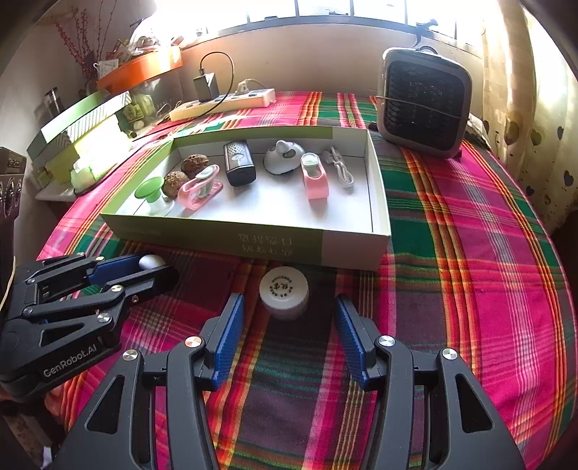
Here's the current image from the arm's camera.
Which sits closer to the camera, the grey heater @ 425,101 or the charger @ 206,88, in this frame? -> The grey heater
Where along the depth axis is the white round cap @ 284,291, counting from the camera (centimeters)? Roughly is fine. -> 12 cm
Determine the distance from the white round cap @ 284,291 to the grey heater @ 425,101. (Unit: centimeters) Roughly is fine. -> 25 cm
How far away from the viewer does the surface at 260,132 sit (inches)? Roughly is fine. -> 9 in
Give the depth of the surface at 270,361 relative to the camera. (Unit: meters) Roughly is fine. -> 0.11 m
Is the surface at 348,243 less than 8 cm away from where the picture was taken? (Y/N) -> N
